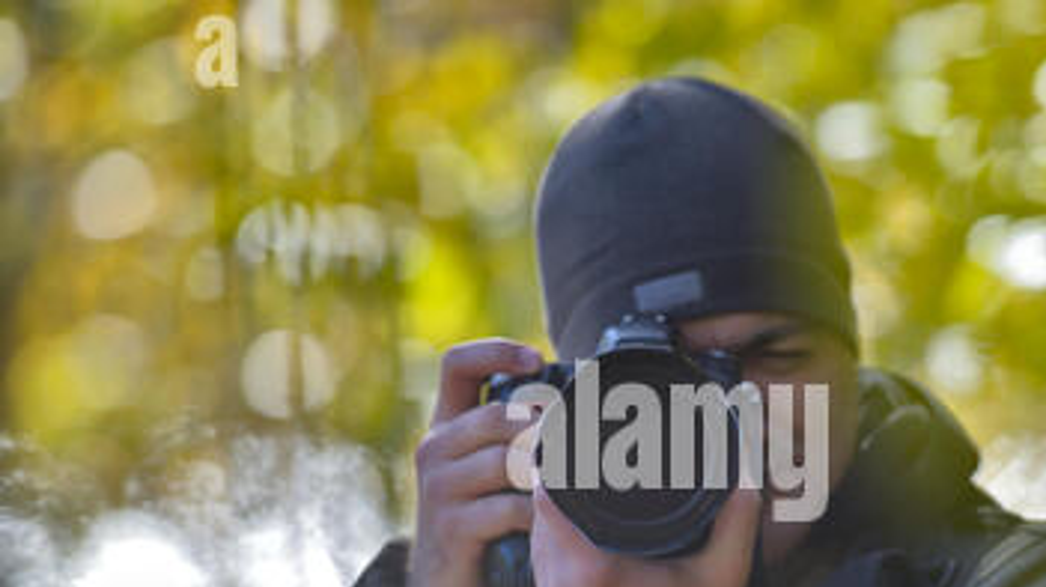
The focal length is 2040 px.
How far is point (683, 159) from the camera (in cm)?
133.5
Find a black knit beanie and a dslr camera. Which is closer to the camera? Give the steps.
Black knit beanie: pixel (686, 216), depth ≈ 132.1 cm
Dslr camera: pixel (654, 451), depth ≈ 110.0 cm
Comparison: 110.0 < 132.1
Closer to the camera: dslr camera
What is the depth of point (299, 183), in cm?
157.1
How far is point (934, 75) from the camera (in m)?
1.687
